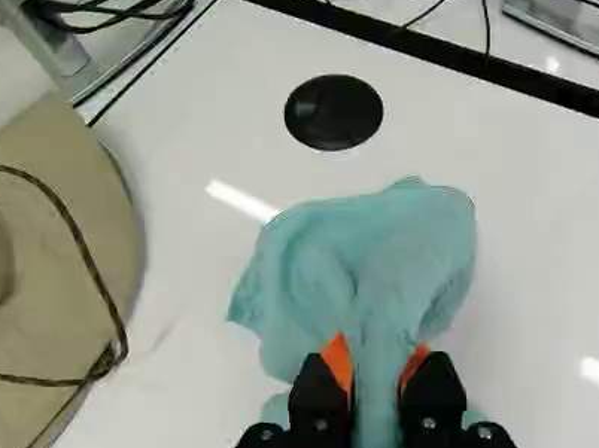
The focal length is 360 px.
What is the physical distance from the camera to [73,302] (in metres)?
0.273

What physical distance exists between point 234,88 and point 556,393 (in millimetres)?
370

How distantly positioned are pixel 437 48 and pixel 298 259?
30.4cm

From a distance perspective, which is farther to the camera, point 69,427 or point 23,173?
point 23,173

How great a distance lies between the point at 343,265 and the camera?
6.14 inches

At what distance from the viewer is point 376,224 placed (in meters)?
0.160

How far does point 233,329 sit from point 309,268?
12.0 centimetres

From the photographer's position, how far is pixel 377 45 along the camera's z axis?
37.5cm

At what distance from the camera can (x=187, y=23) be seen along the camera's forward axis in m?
0.437

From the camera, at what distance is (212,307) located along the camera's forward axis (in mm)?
268

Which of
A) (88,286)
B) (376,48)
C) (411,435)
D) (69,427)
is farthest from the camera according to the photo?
(376,48)

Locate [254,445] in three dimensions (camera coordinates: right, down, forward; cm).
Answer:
(-1.6, 7.3, 11.2)

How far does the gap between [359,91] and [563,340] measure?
10.74 inches

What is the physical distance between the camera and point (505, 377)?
0.658 feet

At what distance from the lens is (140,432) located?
0.234 m

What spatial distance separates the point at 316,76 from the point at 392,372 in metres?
0.311

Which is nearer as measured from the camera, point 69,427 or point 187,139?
point 69,427

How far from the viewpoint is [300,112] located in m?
0.346

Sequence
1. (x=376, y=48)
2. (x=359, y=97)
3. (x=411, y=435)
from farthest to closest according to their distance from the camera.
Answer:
(x=376, y=48) → (x=359, y=97) → (x=411, y=435)

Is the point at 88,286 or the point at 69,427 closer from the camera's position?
the point at 69,427

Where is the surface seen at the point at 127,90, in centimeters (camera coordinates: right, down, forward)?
(-15.7, -12.2, 39.7)

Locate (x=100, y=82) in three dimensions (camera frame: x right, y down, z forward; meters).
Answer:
(-0.209, -0.148, 0.462)

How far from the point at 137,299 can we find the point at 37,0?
32.8cm
